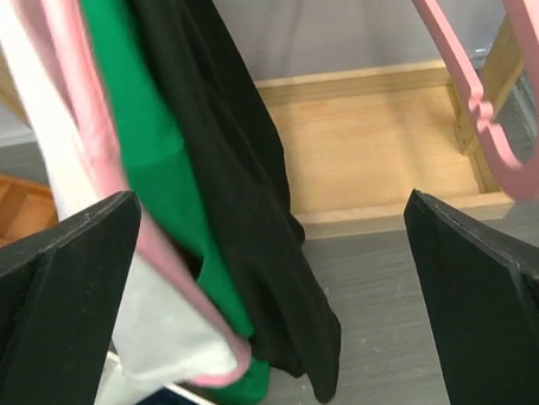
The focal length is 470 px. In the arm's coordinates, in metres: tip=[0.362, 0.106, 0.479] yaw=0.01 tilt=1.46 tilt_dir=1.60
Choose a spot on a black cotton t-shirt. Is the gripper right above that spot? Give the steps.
Black cotton t-shirt: pixel (300, 329)
Going straight down, the gripper lands at: (302, 310)
Gap right in the image ≈ -0.002 m
Gap up in the image ≈ -0.007 m
Image right, in the arm's axes = (cos(yaw), sin(yaw)) = (cos(0.01), sin(0.01)) = (1.000, 0.010)
Image up, in the arm's axes = (-sin(yaw), cos(yaw)) = (-0.010, 1.000)
Move = gap right * image right + gap up * image up = -0.002 * (1.000, 0.010) + (-0.007) * (-0.010, 1.000) = (-0.002, -0.007) m
New position = tip + move = (0.362, 0.106) + (-0.002, -0.007) = (0.360, 0.099) m
Distance to move = sqrt((-0.002)^2 + (-0.007)^2) = 0.007 m
Lined up (within 0.02 m)? 0.007 < 0.02, so yes
